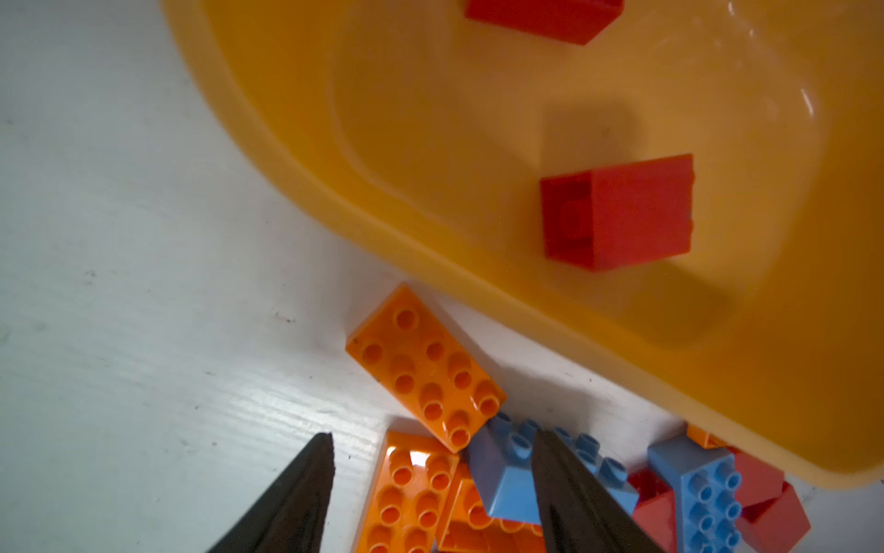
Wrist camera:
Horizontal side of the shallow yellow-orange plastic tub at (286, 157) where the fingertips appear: right
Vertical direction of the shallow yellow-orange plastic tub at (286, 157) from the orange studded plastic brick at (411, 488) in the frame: up
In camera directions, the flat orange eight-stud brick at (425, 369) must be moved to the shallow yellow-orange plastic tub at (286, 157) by 2.0 cm left, 5.3 cm up and 7.3 cm back.
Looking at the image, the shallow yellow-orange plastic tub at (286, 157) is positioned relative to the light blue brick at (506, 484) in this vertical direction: up.
